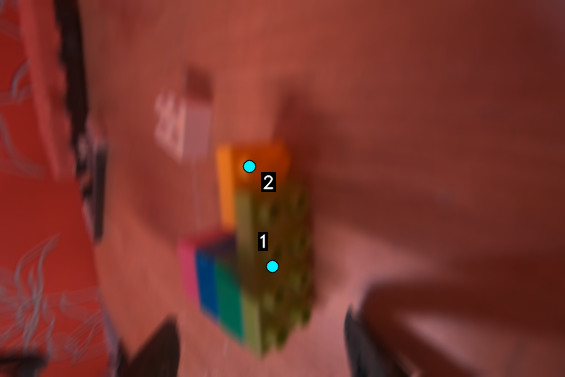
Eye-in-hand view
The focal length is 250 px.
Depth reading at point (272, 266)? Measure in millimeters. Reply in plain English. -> 98 millimetres or so.
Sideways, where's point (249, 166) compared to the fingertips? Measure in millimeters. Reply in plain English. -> Roughly 6 millimetres to the left.
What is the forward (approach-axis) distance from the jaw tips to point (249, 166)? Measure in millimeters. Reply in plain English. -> Around 29 millimetres to go.
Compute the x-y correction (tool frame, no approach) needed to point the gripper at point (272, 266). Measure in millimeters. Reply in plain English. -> The offset is 3 millimetres to the right and 19 millimetres up.
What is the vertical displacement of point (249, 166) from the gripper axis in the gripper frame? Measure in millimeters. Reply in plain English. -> Shift 52 millimetres up to line up.
